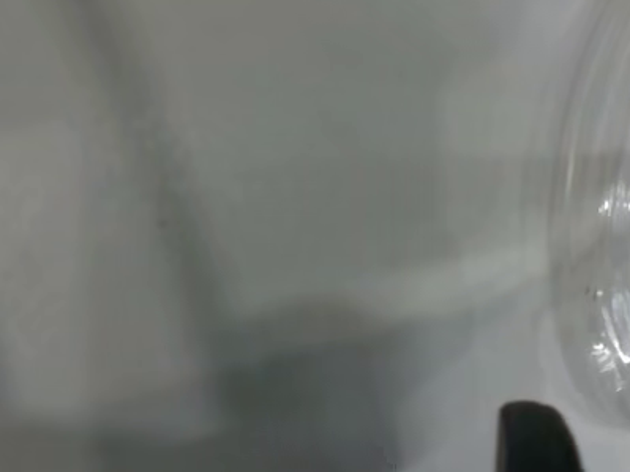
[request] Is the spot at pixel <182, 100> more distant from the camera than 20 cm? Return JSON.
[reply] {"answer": false}
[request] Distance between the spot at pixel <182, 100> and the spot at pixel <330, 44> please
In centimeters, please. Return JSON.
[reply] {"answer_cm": 2.3}
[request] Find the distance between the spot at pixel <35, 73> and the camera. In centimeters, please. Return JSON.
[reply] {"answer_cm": 9.0}
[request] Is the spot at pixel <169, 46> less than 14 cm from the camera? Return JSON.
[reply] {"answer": true}
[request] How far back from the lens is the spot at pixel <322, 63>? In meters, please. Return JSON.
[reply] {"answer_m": 0.116}
